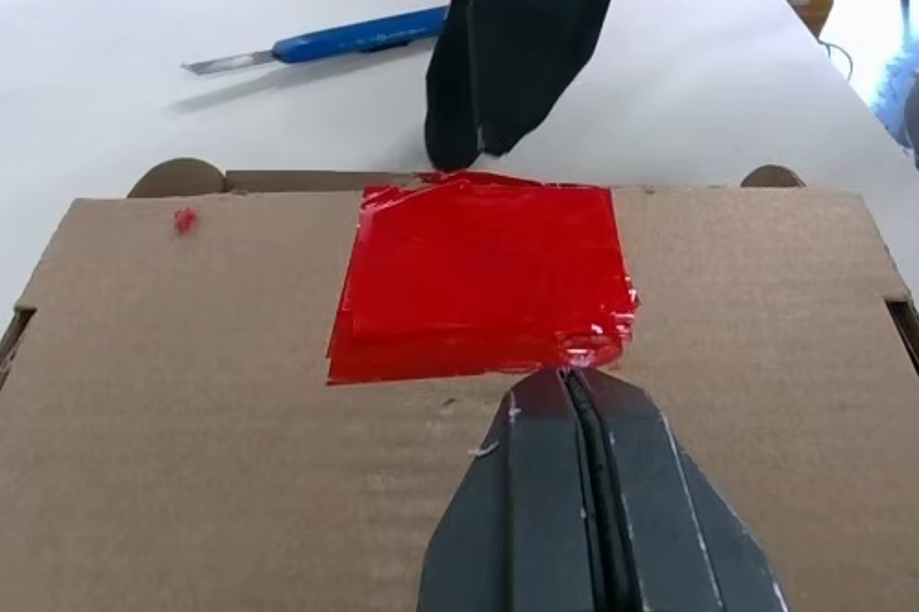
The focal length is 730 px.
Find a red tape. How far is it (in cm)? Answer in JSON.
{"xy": [481, 278], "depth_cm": 12.4}
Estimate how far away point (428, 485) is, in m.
0.099
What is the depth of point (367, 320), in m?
0.119
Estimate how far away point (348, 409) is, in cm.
10.8
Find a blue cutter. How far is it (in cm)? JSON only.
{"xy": [315, 43], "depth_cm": 26.0}
